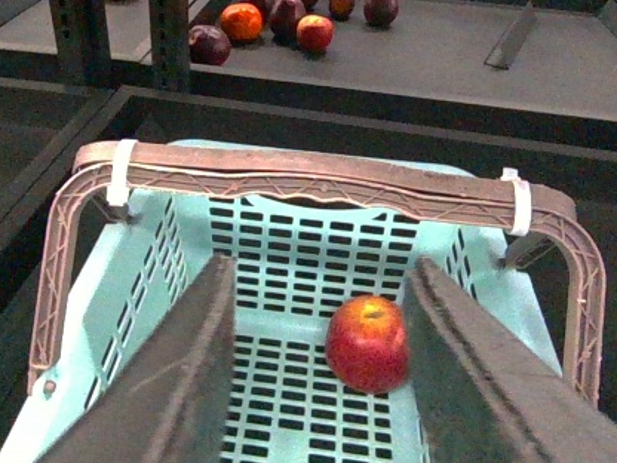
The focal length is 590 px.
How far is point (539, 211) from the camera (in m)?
0.298
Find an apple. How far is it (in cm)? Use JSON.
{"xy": [368, 343], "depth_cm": 51.2}
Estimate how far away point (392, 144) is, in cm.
82.2
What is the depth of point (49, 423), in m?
0.309
